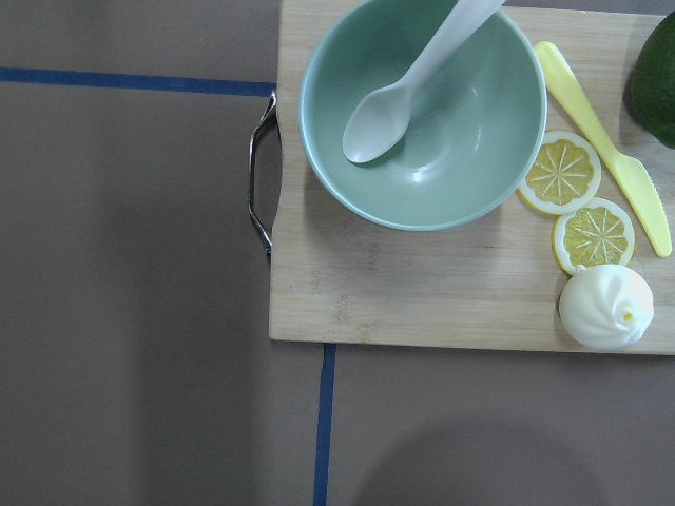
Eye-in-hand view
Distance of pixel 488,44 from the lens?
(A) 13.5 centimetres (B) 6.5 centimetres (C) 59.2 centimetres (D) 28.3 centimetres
D
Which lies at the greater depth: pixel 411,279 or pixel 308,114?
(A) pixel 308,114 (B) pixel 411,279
B
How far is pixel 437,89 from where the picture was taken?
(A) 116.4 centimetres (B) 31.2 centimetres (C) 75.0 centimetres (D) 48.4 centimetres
B
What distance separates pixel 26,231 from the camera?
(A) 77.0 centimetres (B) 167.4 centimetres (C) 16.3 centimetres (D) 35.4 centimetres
D
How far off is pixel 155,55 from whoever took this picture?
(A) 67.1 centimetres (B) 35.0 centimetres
B
